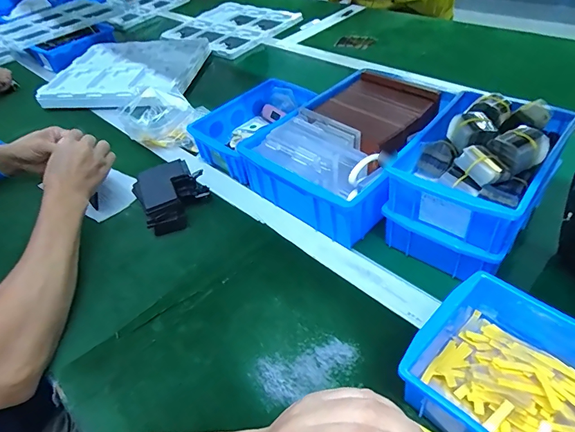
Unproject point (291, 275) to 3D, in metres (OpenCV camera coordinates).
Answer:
(0.005, 0.072, 0.463)

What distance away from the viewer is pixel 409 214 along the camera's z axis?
16.86 inches

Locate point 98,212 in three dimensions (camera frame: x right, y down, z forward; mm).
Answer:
(-289, -5, 591)

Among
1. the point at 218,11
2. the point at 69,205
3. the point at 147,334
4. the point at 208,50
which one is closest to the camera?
the point at 147,334

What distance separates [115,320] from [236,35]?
0.94 m

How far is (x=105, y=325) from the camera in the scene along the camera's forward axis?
44.1 cm

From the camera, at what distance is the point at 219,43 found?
1.05 m

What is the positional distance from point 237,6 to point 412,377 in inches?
49.54

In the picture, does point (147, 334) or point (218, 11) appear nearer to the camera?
point (147, 334)

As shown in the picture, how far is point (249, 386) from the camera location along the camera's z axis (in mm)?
376

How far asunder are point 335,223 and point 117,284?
0.29 meters

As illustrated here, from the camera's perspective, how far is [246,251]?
503 mm

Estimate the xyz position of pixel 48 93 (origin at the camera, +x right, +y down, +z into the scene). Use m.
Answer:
(-0.528, -0.269, 0.856)

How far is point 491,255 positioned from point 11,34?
5.048 ft

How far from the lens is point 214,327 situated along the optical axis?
427 millimetres

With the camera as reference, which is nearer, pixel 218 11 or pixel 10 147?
pixel 10 147

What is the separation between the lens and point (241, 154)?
54.2 centimetres

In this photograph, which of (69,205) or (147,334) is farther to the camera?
(69,205)

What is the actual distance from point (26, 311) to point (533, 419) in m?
0.47

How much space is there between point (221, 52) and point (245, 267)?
77.0 centimetres

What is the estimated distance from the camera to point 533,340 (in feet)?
1.19

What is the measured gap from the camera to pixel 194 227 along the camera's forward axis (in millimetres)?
559

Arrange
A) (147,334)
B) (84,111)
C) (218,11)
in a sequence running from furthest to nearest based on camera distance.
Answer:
(218,11), (84,111), (147,334)
